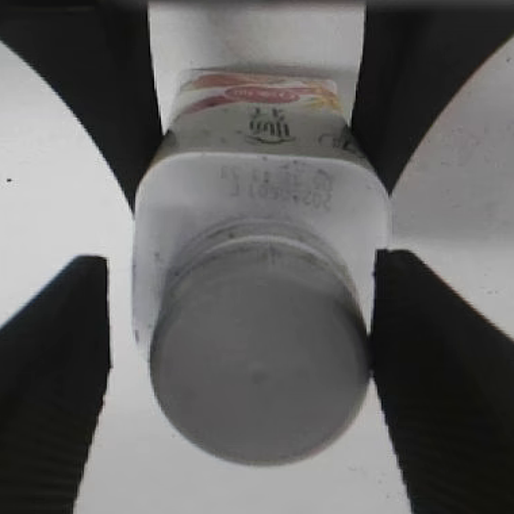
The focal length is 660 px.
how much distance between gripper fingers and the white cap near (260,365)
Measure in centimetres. 1.1cm.
